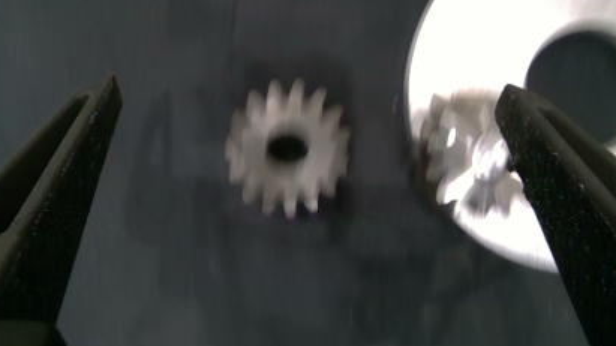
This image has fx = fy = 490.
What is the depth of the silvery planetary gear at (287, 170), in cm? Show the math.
Real size ≈ 4.1 cm
Opposite edges: (287, 95), (287, 214)
Apparent size = 214 - 95 = 119 px
Distance from the camera = focal length × real size / apparent size = 490 × 4.1 / 119 = 16.9 cm
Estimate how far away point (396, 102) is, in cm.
19.1
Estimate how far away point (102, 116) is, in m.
0.113
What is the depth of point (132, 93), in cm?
18.9
